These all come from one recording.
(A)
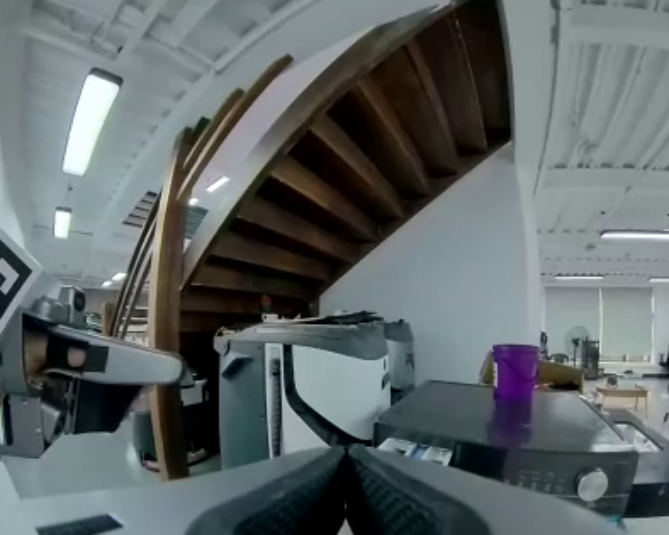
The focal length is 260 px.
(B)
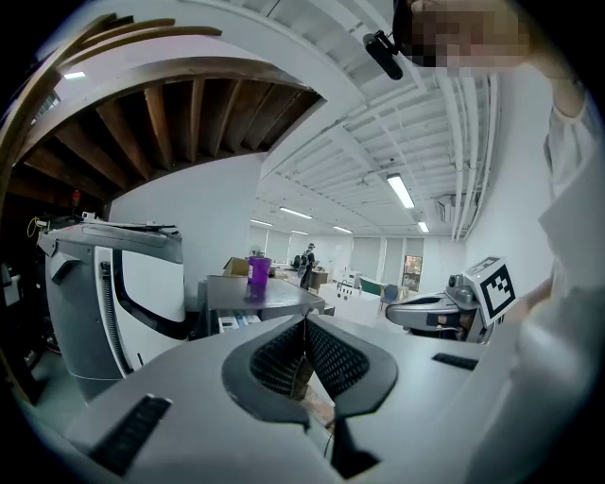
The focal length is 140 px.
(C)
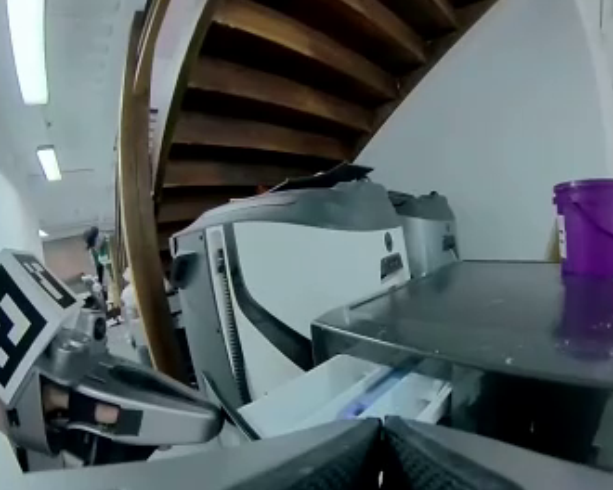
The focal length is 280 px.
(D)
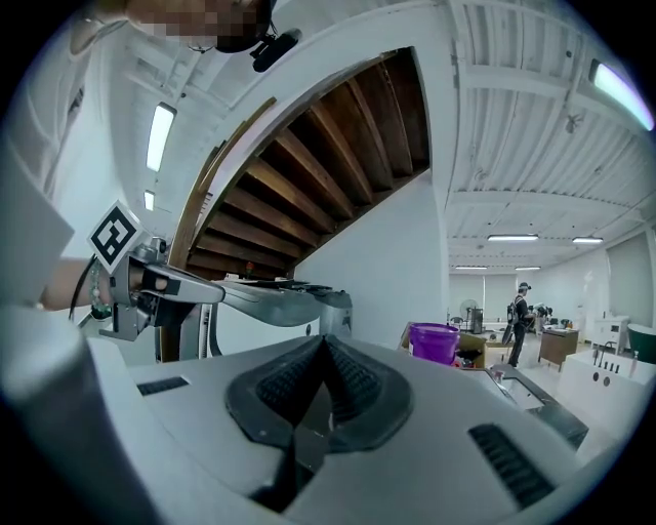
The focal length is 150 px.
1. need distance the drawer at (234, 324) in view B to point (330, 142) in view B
2.20 meters
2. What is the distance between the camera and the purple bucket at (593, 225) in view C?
0.32 meters
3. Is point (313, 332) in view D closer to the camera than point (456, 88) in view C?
yes
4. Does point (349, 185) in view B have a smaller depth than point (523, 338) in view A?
no
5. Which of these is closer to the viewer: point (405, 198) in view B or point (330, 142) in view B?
point (330, 142) in view B
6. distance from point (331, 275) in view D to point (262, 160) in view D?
1.33 meters
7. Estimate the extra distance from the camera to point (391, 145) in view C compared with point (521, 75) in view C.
0.65 meters
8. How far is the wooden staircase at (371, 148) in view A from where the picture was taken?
1.52 meters
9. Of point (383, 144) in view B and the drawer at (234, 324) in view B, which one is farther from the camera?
point (383, 144) in view B
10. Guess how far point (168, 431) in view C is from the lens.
0.16 meters
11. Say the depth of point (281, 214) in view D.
1.43 meters
